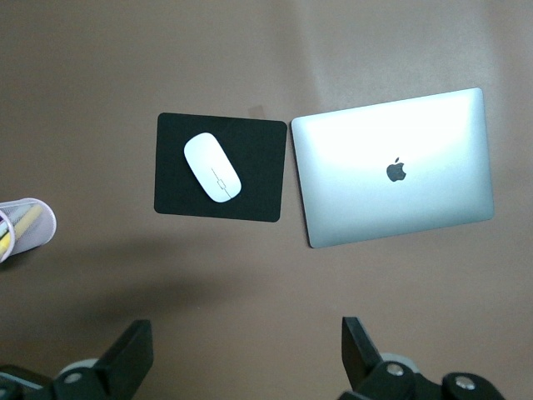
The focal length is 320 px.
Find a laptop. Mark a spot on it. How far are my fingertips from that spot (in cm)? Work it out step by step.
Where the fingertips would meet: pixel (248, 325), depth ≈ 16.4 cm
Laptop: pixel (396, 167), depth ≈ 51.0 cm
Ahead = object depth - fingertip depth = 51.0 - 16.4 = 34.6 cm
Right of the fingertips ≈ 21.3 cm
Down from the fingertips ≈ -12.0 cm
Distance = √(ahead² + right² + down²) = √(34.6² + 21.3² + (-12.0)²) = 42.4 cm
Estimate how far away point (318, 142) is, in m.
0.51
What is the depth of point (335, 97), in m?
0.51
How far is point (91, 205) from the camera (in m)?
0.53
